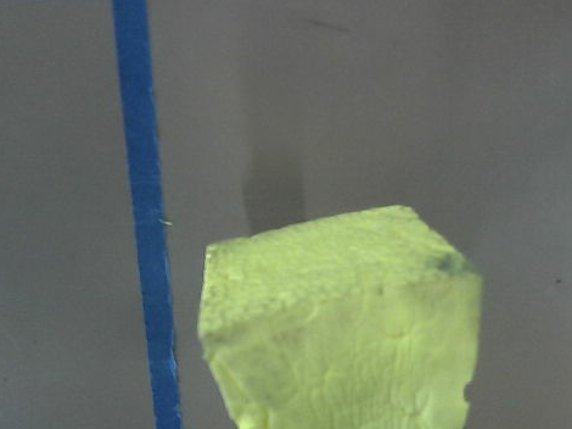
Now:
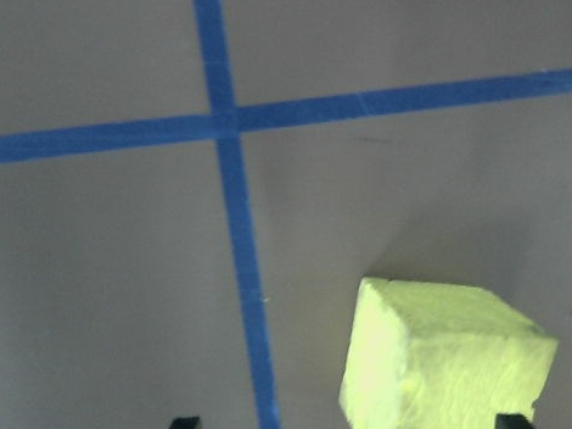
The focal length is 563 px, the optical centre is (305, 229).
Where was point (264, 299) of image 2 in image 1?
[167, 222]
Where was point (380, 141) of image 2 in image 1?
[335, 29]
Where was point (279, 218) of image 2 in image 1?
[192, 117]
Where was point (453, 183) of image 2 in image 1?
[427, 98]
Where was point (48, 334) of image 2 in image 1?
out of view
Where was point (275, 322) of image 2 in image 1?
[180, 254]
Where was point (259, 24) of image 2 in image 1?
out of view
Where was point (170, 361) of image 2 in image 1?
[41, 288]
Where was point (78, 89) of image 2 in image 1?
out of view
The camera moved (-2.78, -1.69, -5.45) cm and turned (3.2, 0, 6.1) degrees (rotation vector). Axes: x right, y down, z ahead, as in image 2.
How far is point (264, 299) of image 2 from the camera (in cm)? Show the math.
In image 1: (167, 222)
Lens distortion: small
Without the rotation = (167, 222) rotated by (-3.2, 0, -6.1) degrees = (168, 268)
Disparity in x = 168 − 264 = -96 px
Pixels from centre = 168 − 305 = -137 px
Depth = (focal length × move right − pixels from centre × move ahead) ÷ disparity = (563 × (-2.78) − (-137) × (-5.45)) ÷ (-96) = (-1565.14 − 746.65) ÷ (-96) = -2311.79 ÷ (-96) = 24.1 cm
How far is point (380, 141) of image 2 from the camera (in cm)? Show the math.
In image 1: (335, 29)
Lens distortion: small
Without the rotation = (335, 29) rotated by (-3.2, 0, -6.1) degrees = (315, 62)
Disparity in y = 62 − 141 = -79 px
Pixels from centre = 62 − 229 = -167 px
Depth = (focal length × move down − pixels from centre × move ahead) ÷ disparity = (563 × (-1.69) − (-167) × (-5.45)) ÷ (-79) = (-951.47 − 910.15) ÷ (-79) = -1861.62 ÷ (-79) = 23.6 cm
